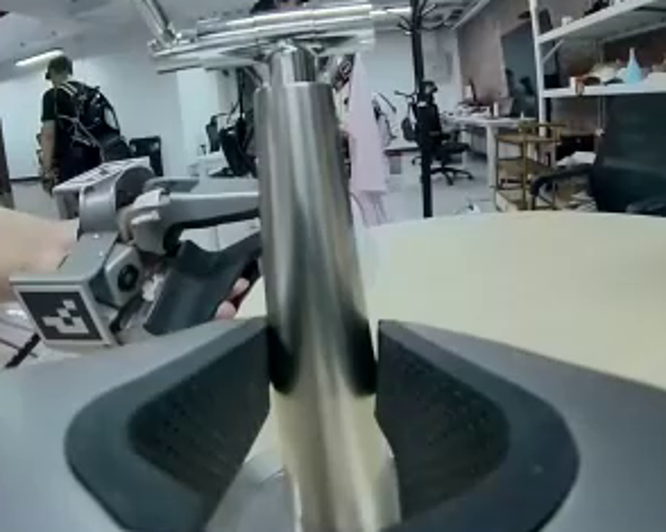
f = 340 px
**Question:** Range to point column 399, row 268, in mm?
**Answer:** 501mm.

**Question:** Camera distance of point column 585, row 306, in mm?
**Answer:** 350mm.

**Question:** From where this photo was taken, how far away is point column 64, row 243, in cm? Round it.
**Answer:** 21cm.

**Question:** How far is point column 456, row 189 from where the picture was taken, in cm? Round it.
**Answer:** 355cm.

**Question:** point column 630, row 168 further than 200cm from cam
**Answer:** No.

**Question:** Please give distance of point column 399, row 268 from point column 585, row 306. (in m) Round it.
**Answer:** 0.25m.

